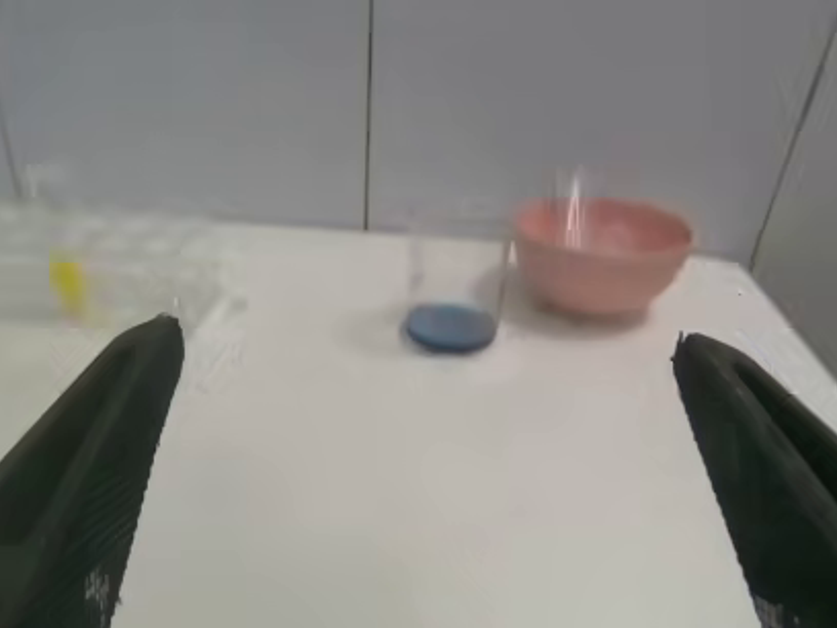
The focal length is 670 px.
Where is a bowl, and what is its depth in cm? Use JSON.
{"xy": [604, 276], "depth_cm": 50.0}
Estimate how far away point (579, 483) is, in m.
0.385
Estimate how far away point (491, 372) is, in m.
0.483
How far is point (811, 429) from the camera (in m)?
0.095
